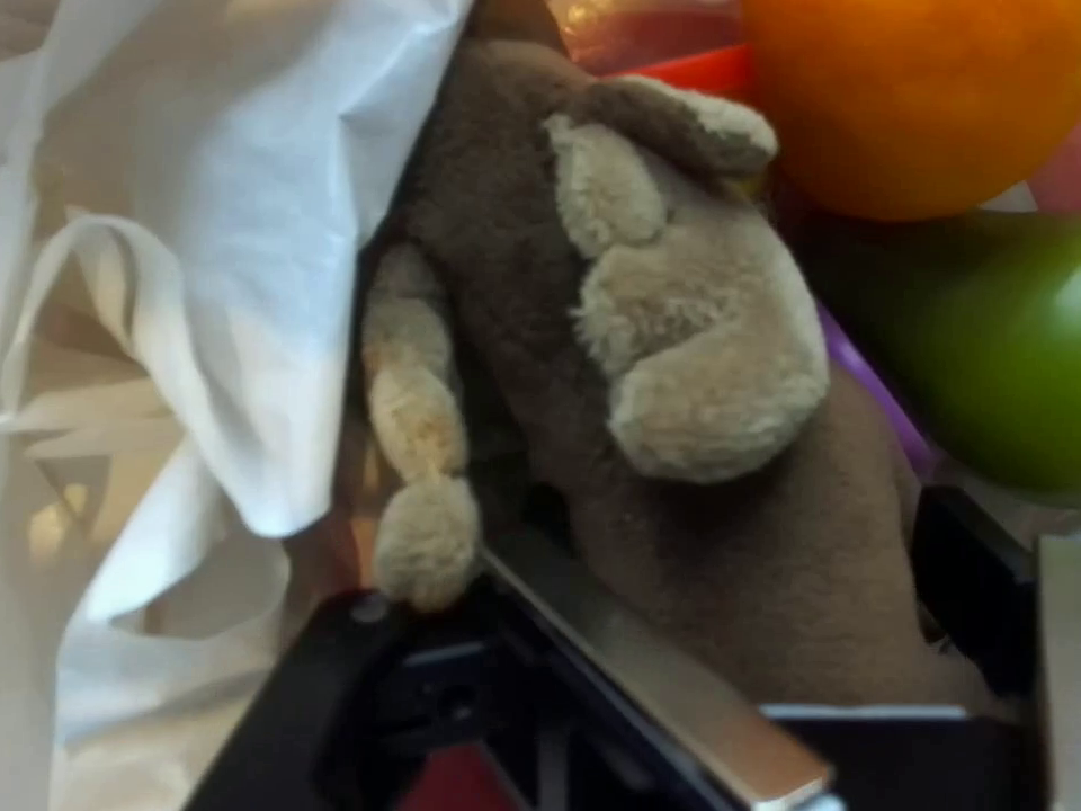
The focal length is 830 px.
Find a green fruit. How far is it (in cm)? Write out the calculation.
Location: (1051, 330)
Edges: (1026, 496), (1033, 213)
Size in the image = √((1033 - 1026)² + (496 - 213)²) = 283 px
Actual size ≈ 6.0 cm
Distance = focal length × actual size / size in the image = 830 × 6.0 / 283 = 17.6 cm
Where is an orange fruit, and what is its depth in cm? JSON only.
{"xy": [926, 94], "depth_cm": 13.7}
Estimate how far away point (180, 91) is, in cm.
12.2
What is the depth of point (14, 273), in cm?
11.2
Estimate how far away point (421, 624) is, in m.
0.110
